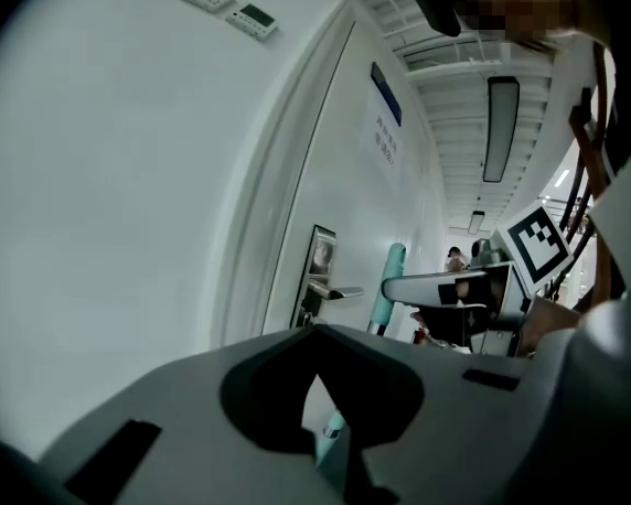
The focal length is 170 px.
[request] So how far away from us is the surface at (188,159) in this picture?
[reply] 121 mm
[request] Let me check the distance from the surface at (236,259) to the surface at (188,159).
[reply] 118 mm
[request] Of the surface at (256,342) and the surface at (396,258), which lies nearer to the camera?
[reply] the surface at (256,342)
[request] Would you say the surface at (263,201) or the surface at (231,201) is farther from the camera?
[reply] the surface at (263,201)
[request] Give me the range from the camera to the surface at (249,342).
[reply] 76 mm
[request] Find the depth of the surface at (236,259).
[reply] 184 mm
